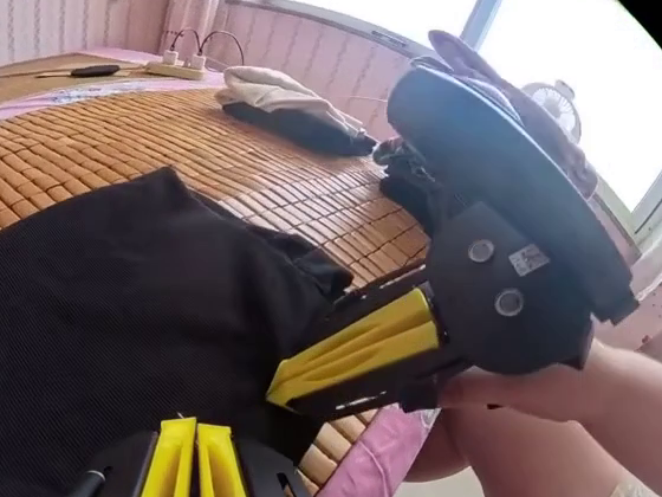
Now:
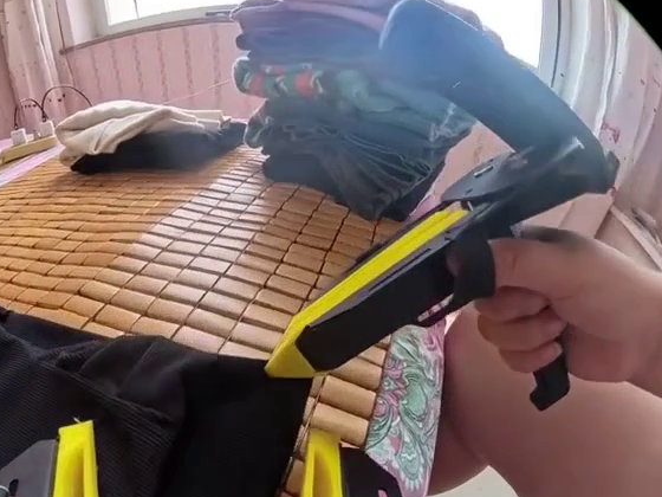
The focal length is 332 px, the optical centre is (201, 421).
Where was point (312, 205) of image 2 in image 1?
[407, 225]
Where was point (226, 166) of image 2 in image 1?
[351, 166]
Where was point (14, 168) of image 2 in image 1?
[160, 82]
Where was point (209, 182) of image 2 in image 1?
[336, 172]
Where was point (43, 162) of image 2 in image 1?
[193, 89]
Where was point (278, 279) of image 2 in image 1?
[373, 258]
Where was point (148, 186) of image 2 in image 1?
[287, 151]
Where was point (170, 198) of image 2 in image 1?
[305, 169]
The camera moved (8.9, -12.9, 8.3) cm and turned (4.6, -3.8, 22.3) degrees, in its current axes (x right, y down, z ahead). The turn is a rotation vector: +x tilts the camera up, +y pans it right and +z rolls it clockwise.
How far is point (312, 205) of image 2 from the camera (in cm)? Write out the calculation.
In image 1: (407, 225)
Lens distortion: too large to triangulate
Estimated depth ≈ 40.6 cm
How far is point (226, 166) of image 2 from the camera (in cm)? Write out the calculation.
In image 1: (351, 166)
Lens distortion: too large to triangulate
Estimated depth ≈ 50.6 cm
